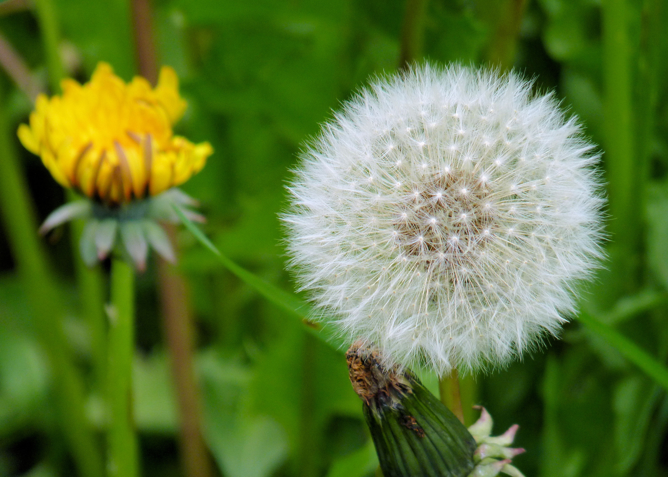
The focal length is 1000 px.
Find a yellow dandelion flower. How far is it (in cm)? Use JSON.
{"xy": [114, 136], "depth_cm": 15.8}
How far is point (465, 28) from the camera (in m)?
0.179
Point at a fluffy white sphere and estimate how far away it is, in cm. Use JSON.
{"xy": [445, 217], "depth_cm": 14.0}
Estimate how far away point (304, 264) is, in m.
0.144
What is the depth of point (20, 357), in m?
0.234
